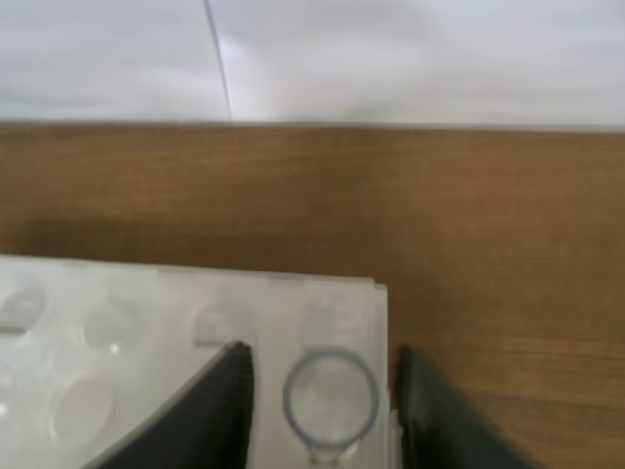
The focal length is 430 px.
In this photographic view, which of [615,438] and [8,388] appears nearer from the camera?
[8,388]

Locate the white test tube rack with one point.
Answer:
[102, 352]

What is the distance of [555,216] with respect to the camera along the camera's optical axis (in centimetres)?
24.2

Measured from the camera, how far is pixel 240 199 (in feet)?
0.81

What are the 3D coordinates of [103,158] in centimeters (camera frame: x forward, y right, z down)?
(26.2, -12.7, -4.6)

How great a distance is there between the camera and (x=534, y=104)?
0.841 ft

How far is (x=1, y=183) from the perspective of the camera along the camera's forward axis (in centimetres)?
25.4

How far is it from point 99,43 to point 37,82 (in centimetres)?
5.5

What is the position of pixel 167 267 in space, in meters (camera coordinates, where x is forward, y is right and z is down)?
(0.122, -0.041, 0.010)

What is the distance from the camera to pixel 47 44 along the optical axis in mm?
228

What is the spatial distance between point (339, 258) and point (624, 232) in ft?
0.54

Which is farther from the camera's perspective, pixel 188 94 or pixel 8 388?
pixel 188 94

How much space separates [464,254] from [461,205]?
1.27 inches

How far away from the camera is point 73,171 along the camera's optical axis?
257mm

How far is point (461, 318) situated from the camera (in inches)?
8.43

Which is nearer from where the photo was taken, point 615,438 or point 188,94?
point 615,438

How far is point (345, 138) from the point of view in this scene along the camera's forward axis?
0.27 m

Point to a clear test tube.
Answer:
[331, 394]

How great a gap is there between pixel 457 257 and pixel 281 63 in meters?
0.14
